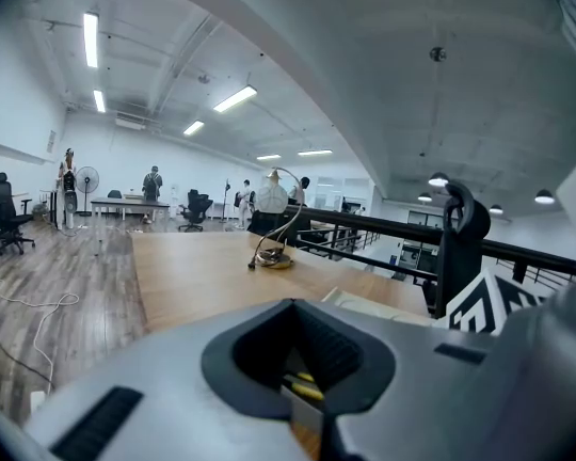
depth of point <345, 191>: 202.2 in
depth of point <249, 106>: 133.7 in
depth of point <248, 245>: 35.0 in
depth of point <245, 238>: 41.1 in
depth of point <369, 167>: 124.8 in
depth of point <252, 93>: 83.2 in
